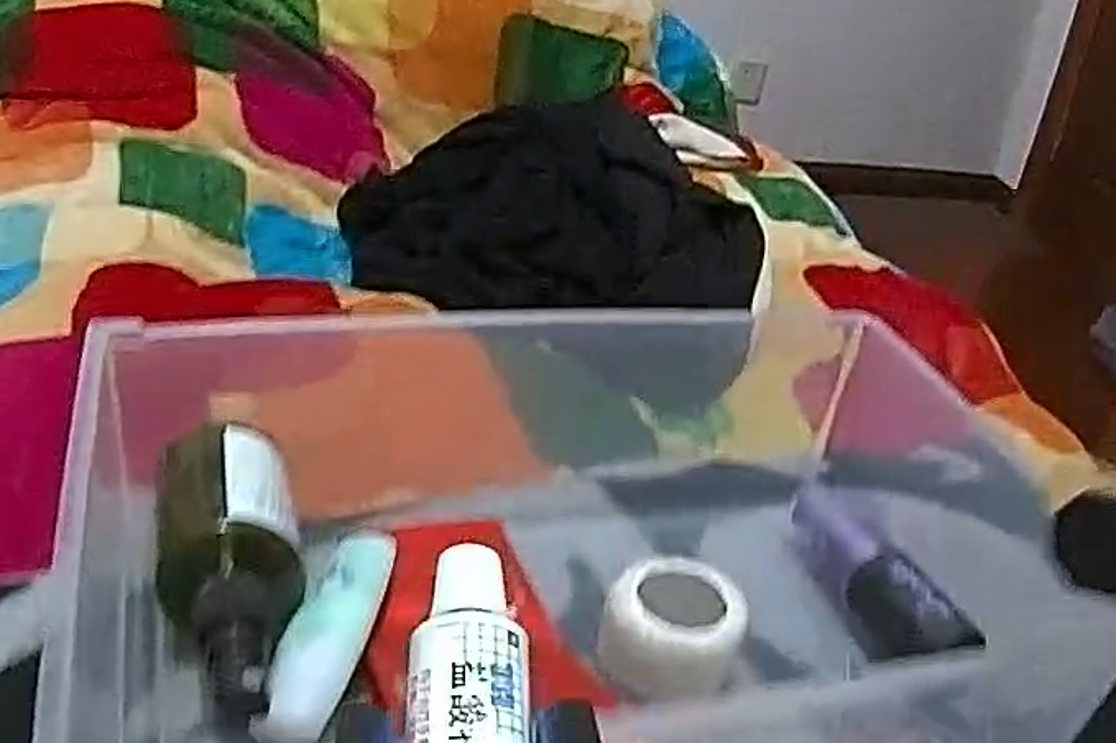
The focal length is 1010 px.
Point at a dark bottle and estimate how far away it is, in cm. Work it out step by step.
Location: (229, 579)
Edge pixels: (155, 575), (304, 575)
Apparent size = 304 - 155 = 149 px
Physical size ≈ 3.9 cm
Distance from the camera = focal length * physical size / apparent size = 1010 * 3.9 / 149 = 26.4 cm
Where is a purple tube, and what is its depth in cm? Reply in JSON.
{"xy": [868, 579], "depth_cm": 29.6}
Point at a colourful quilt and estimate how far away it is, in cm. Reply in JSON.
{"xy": [147, 127], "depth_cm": 69.7}
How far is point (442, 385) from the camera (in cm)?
30.4
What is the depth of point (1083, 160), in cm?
200.3
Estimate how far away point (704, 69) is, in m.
1.004
